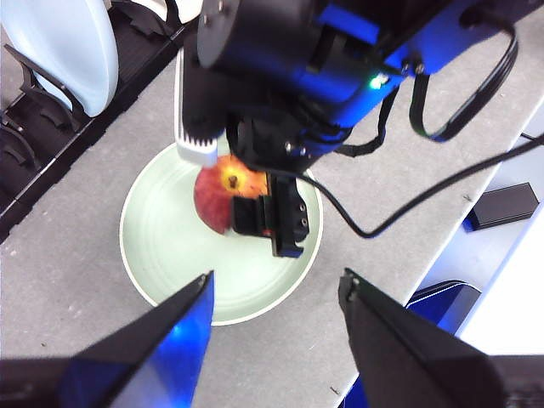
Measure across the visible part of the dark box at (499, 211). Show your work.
Physical size ≈ 9.9 cm
Edges: (494, 189), (503, 224)
Apparent size = √((503 - 494)² + (224 - 189)²) = 36 px
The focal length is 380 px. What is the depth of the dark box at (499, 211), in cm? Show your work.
Depth = focal length · physical size / apparent size = 380 · 9.9 / 36 = 104.5 cm
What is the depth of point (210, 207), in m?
0.31
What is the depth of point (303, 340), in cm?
35.2
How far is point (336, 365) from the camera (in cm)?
34.2
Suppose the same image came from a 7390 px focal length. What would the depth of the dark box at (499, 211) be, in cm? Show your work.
Depth = focal length · physical size / apparent size = 7390 · 9.9 / 36 = 2032.2 cm
